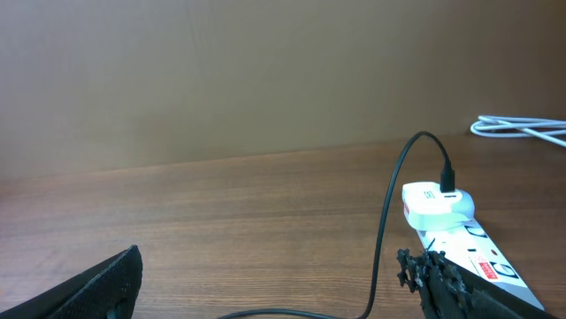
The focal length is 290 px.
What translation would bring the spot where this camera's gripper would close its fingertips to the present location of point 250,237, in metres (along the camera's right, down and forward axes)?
(-0.041, 0.073, 0.302)

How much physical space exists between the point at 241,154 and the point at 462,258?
1.549ft

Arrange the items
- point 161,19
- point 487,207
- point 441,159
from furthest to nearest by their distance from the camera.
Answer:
point 161,19 > point 441,159 > point 487,207

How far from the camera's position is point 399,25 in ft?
1.688

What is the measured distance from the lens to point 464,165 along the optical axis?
0.481 meters

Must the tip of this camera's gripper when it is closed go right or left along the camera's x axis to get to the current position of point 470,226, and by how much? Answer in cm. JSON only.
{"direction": "right", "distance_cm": 21.2}

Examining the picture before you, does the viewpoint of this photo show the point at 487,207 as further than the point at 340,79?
No

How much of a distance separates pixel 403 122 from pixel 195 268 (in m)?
0.481

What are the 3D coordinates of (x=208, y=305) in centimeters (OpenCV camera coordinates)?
(-7.7, 15.7, 30.6)

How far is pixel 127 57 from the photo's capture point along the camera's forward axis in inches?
22.84

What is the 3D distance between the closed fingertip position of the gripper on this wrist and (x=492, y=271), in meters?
0.268

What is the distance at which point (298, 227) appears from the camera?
401 mm

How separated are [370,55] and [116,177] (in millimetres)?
610

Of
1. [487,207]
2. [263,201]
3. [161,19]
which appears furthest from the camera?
[161,19]

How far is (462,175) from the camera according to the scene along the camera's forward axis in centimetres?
45.5

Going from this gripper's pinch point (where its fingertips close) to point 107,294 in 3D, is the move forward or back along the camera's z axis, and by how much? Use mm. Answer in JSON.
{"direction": "back", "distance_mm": 19}

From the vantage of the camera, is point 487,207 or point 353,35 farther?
point 353,35

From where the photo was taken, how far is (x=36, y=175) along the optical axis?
0.736 m

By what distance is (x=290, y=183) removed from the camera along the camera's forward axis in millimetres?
510

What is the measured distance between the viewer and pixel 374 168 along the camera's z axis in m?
0.515

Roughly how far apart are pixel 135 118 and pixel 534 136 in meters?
0.803

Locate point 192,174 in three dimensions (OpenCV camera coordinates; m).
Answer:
(-0.187, 0.032, 0.611)

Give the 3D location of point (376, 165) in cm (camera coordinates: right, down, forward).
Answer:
(17.5, 1.2, 52.4)

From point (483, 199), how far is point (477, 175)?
0.069m

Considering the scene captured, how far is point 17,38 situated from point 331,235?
727 millimetres

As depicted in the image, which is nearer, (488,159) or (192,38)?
(488,159)

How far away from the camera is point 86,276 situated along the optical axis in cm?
7.1
